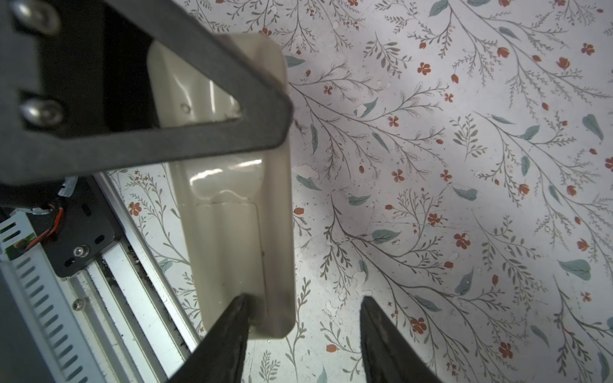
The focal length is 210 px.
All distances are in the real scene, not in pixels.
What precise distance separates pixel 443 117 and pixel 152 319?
15.21 inches

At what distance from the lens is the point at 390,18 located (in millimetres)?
282

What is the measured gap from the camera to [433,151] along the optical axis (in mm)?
251

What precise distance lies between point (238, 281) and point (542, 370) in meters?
0.320

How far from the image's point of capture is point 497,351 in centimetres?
21.5

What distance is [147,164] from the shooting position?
6.2 centimetres

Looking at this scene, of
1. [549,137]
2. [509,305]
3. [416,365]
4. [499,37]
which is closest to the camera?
[416,365]

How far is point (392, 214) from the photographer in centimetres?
23.8

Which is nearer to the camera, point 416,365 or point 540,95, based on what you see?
point 416,365

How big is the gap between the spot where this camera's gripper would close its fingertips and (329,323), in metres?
0.151

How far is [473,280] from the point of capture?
226mm

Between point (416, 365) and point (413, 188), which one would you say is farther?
point (413, 188)

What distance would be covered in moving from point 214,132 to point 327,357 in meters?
0.236

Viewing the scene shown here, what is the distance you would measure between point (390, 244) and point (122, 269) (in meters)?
0.290

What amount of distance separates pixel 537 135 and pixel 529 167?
40 millimetres

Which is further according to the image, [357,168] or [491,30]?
[491,30]

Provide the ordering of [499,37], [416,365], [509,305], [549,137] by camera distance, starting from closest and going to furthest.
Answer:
[416,365], [509,305], [549,137], [499,37]

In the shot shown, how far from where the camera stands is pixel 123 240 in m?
0.237

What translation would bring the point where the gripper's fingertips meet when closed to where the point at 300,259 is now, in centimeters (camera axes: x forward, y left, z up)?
(13.6, 0.3, -2.3)

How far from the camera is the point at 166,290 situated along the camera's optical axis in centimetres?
22.5

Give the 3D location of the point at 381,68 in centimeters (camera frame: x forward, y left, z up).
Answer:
(27.0, -9.7, 13.9)

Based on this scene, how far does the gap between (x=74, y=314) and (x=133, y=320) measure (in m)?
0.058

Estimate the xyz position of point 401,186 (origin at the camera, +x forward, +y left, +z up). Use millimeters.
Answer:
(243, -110, 0)

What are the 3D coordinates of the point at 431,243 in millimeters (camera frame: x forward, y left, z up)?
(233, -138, -58)

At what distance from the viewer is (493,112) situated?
25.9cm

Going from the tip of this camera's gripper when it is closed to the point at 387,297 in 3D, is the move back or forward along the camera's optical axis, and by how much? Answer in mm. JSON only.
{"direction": "forward", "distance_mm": 129}

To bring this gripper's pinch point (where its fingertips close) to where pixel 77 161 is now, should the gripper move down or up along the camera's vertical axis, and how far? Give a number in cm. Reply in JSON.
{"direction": "up", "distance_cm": 5.6}
